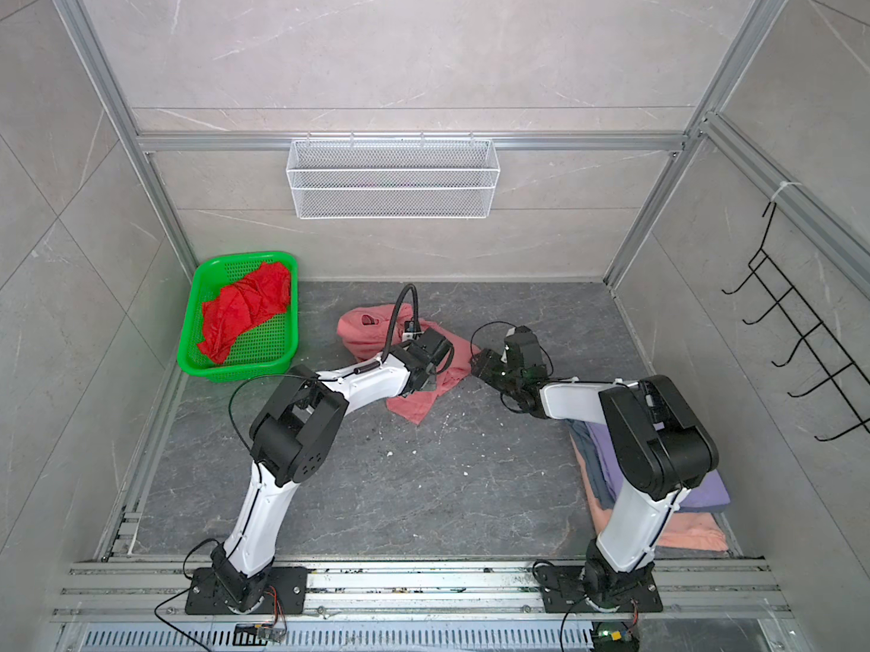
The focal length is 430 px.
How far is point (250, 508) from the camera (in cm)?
59.8
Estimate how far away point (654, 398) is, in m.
0.57
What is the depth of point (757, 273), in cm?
79.1
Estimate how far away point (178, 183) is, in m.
1.02
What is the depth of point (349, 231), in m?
1.14
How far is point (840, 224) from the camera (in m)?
0.64
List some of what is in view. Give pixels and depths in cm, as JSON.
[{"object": "aluminium rail frame", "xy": [407, 596], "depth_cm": 75.3}, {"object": "white wire mesh basket", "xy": [340, 183], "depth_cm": 89.8}, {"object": "black wire hook rack", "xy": [813, 334], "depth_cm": 69.6}]
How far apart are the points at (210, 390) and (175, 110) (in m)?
0.61
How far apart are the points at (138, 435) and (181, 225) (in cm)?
52.5
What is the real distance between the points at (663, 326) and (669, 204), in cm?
29.6
